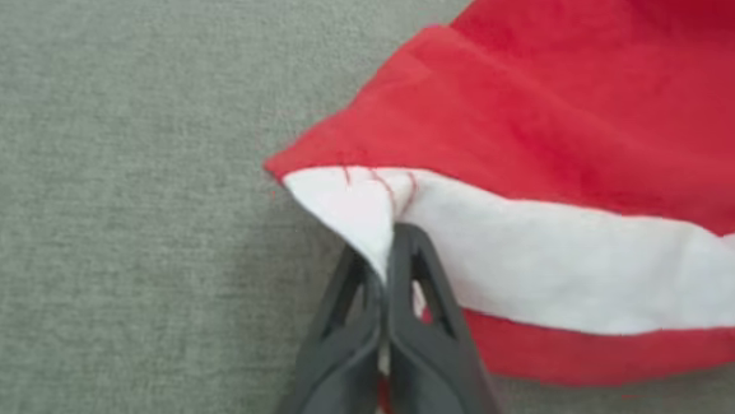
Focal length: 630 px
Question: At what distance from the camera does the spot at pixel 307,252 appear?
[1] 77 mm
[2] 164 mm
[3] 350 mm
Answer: 2

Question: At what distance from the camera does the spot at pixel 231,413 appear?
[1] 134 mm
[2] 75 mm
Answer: 1

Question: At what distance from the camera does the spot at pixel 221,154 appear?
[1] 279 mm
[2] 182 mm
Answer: 2

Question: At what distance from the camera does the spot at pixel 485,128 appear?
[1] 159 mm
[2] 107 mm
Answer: 1

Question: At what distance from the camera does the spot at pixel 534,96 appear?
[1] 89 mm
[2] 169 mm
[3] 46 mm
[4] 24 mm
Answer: 2

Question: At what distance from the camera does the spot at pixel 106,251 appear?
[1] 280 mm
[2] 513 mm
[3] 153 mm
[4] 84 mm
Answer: 3

